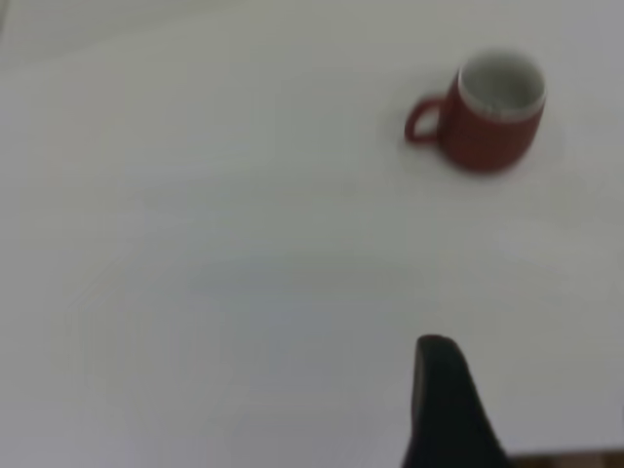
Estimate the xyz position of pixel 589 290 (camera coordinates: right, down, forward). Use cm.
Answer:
(24.2, 4.4, 53.9)

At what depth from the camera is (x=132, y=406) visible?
500 millimetres

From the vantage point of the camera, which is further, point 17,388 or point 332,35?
point 332,35

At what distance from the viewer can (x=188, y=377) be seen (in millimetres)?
509

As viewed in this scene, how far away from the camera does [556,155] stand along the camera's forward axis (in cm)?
60.0

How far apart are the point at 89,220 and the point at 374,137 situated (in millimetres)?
292

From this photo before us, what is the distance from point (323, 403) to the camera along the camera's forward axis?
499 mm

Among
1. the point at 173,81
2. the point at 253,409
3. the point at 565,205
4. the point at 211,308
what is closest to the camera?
the point at 253,409

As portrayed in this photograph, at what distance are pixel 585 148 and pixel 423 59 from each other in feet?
0.630

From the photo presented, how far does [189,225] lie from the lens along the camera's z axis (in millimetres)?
571

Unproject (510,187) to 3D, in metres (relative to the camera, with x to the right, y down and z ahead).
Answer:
(0.187, -0.052, 0.585)

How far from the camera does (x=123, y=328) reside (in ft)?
1.733

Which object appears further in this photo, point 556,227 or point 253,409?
point 556,227

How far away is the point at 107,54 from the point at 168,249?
253mm

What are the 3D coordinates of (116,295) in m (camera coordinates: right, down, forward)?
(-0.182, 0.050, 0.541)

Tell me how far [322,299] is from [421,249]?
10.6 centimetres

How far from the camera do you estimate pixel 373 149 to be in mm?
606

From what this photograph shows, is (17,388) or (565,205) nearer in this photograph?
(17,388)

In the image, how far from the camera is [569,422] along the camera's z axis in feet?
1.607

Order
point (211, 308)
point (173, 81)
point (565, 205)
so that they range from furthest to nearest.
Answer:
point (173, 81) → point (565, 205) → point (211, 308)

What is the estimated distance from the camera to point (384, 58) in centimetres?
65.6

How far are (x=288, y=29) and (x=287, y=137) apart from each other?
0.476 feet

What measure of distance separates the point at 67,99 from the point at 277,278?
30.4 centimetres
